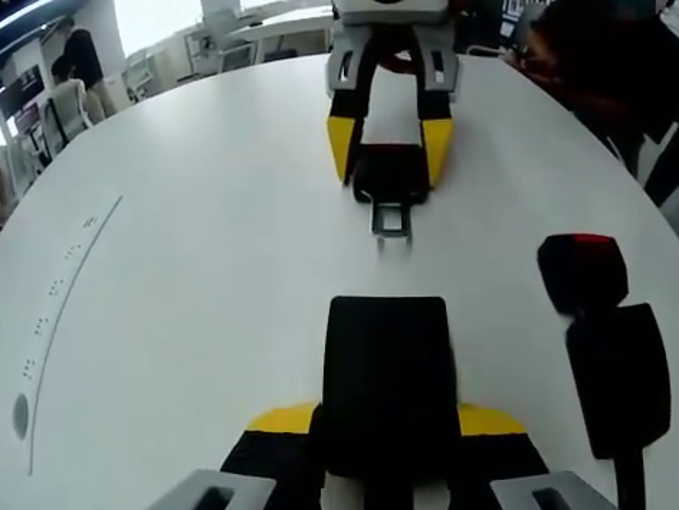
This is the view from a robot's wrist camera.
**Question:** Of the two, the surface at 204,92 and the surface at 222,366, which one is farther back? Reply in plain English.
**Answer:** the surface at 204,92

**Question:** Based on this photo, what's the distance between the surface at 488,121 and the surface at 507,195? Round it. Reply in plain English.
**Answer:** Around 13 cm.

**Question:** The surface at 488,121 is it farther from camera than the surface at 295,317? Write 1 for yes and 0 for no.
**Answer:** 1

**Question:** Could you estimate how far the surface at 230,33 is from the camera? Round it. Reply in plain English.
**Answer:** Maybe 149 cm.

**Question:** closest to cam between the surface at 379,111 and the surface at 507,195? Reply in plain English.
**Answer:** It's the surface at 507,195.

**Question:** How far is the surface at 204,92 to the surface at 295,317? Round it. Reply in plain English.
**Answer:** 52 cm

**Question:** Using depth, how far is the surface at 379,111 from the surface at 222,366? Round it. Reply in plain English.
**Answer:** My estimate is 29 cm.

